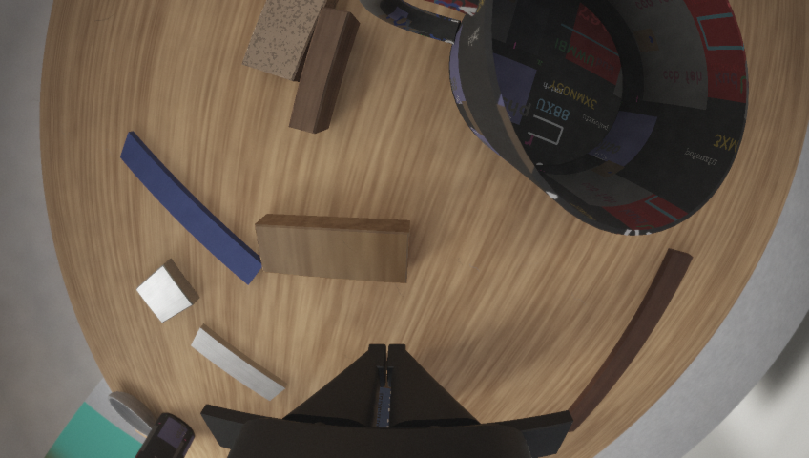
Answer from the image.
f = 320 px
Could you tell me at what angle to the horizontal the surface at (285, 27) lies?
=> 0°
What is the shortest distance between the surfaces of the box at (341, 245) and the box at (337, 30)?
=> 4 cm
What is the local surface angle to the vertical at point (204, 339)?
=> 89°
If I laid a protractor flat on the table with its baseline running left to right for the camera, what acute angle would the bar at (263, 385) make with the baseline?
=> 42°
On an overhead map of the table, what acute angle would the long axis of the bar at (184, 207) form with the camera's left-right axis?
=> 44°
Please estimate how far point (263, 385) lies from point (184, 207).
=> 15 cm
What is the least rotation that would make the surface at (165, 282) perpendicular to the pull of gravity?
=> 0°
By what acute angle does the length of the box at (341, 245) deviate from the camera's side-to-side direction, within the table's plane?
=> 2°
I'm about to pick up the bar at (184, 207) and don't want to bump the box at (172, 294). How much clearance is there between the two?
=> 3 cm
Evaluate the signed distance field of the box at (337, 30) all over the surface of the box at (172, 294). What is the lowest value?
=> 13 cm
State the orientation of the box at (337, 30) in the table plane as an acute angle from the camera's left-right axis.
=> 72°
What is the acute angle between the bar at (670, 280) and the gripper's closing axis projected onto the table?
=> 79°
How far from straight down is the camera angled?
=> 24°
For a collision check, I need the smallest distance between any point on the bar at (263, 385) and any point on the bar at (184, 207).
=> 7 cm
